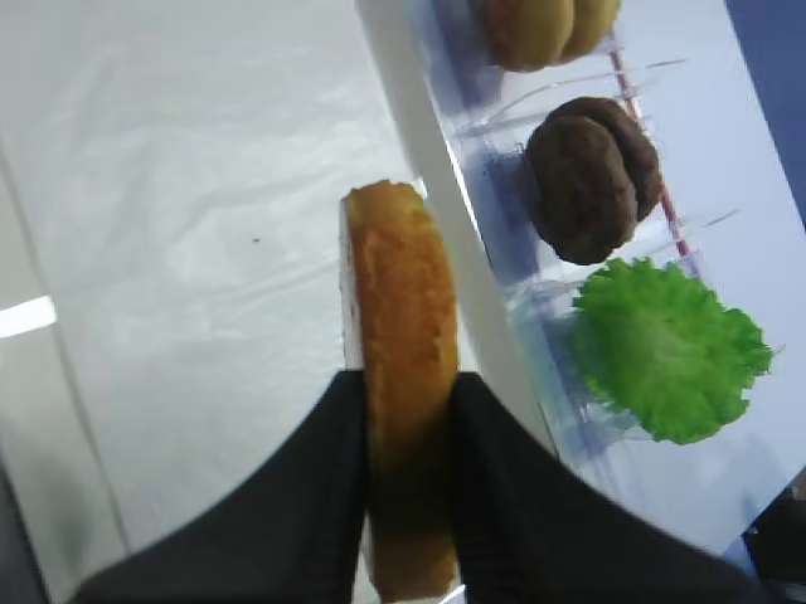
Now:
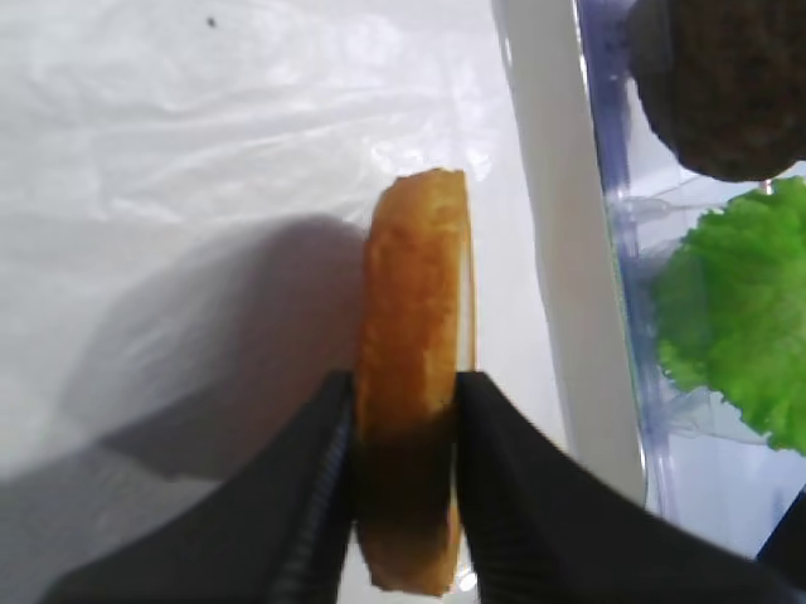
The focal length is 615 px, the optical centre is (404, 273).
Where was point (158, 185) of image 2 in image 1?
[236, 321]
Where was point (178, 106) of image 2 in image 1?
[242, 282]
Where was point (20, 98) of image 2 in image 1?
[174, 293]
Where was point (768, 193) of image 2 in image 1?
[607, 269]
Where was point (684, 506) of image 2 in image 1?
[636, 500]
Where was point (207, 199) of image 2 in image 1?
[259, 324]
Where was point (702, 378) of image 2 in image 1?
[614, 399]
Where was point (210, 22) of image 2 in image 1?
[256, 240]
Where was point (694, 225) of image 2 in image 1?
[577, 295]
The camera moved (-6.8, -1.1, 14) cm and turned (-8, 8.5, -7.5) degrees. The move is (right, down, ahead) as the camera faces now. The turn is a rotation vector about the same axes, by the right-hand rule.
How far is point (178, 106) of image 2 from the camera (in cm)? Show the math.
Match in image 1: (242, 282)
Lens distortion: small
With the camera's turn undone = (242, 282) rotated by (8, -8.5, 7.5) degrees = (144, 165)
Parallax in y = 165 - 106 = 59 px
Pixels from centre = 165 - 273 = -108 px
Depth = (focal length * move down - pixels from centre * move ahead) / parallax = (615 * (-1.1) - (-108) * 14) / 59 = (-676.5 - (-1512)) / 59 = 835.5 / 59 = 14.2 cm
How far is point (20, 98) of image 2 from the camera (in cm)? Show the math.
Match in image 1: (174, 293)
Lens distortion: small
With the camera's turn undone = (174, 293) rotated by (8, -8.5, 7.5) degrees = (66, 166)
Parallax in y = 166 - 98 = 68 px
Pixels from centre = 166 - 273 = -107 px
Depth = (focal length * move down - pixels from centre * move ahead) / parallax = (615 * (-1.1) - (-107) * 14) / 68 = (-676.5 - (-1498)) / 68 = 821.5 / 68 = 12.1 cm
